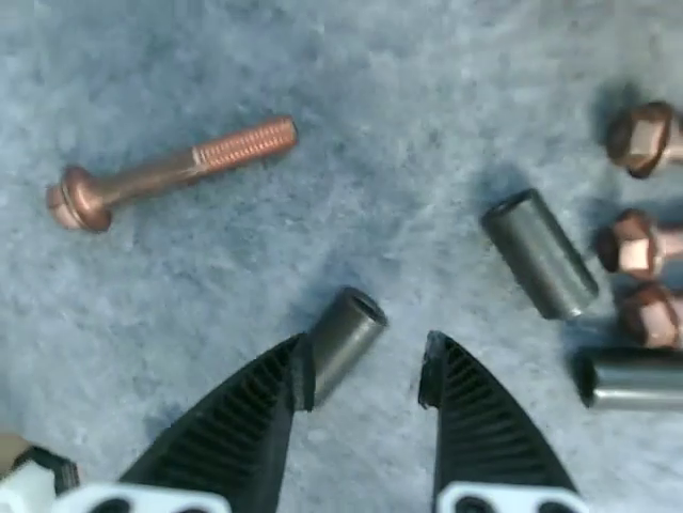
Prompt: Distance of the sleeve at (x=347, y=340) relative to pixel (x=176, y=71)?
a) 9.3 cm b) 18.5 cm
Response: a)

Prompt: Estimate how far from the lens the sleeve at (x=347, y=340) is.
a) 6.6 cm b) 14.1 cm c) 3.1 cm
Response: b)

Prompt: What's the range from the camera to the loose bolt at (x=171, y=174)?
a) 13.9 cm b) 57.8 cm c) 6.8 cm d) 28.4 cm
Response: a)

